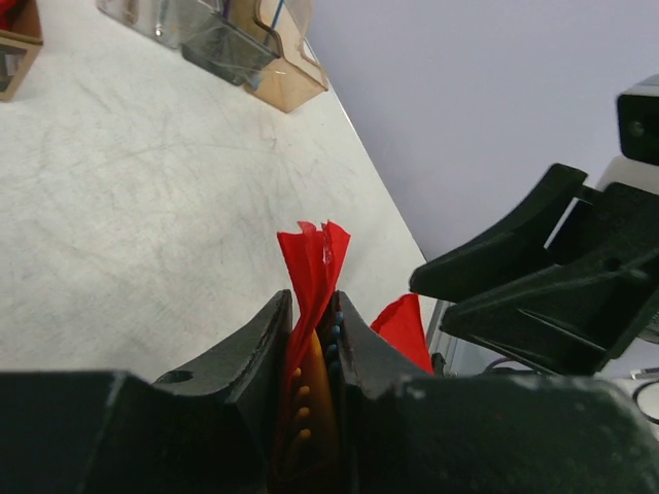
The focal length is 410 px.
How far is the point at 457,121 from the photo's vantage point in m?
0.655

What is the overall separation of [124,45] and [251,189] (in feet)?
0.546

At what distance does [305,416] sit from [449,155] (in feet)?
2.166

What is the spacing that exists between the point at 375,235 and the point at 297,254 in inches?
19.69

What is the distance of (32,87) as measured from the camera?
0.273m

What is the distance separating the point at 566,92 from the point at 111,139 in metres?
0.594

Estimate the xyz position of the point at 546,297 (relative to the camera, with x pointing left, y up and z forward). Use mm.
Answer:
(-108, -23, 199)

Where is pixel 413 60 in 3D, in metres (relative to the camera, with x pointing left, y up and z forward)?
(-0.137, 0.304, 0.639)

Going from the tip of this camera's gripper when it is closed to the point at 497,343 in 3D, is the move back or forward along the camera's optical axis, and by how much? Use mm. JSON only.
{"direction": "forward", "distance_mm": 53}

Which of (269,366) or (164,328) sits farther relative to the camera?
(164,328)

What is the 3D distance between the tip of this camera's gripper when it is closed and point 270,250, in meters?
0.268

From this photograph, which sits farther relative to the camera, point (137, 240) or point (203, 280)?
point (203, 280)

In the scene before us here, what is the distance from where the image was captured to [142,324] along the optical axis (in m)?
0.282

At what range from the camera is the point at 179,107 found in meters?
0.374

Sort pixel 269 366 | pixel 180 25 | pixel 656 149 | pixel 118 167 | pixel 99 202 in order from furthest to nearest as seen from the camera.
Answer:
pixel 180 25 > pixel 118 167 > pixel 99 202 > pixel 656 149 > pixel 269 366

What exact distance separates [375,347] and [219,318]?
0.877 ft

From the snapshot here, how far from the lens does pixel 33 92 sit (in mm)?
273

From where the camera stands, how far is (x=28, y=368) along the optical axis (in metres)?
0.223

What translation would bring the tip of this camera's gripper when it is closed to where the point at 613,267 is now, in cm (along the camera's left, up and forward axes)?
(-13.9, 1.0, 3.9)

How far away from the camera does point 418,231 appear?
77.1 cm

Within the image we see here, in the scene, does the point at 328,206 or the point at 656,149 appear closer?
the point at 656,149

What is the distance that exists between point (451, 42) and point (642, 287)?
53.4cm

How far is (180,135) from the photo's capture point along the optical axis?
364mm

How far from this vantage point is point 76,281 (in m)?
0.257

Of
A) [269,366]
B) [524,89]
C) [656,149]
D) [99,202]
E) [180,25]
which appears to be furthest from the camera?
[524,89]

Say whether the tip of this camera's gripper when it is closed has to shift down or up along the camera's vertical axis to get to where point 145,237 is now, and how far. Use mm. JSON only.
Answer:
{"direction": "up", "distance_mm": 28}

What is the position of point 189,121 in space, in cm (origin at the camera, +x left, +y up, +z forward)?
(12.9, 12.2, 37.9)
